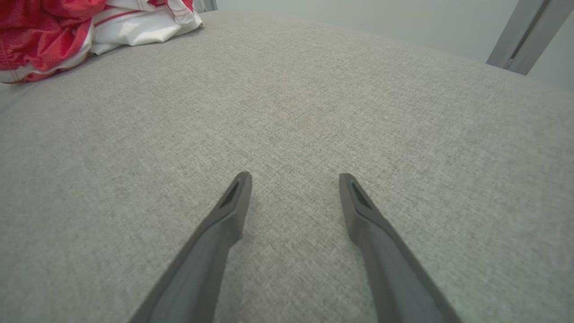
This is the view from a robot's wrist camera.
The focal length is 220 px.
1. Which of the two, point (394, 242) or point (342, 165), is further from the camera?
point (342, 165)
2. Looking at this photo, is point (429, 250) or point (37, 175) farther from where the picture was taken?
point (37, 175)
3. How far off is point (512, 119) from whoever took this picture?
about 138mm
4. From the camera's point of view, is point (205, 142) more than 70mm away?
yes
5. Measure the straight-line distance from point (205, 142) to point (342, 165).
about 86mm
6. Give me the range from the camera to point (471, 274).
about 80mm
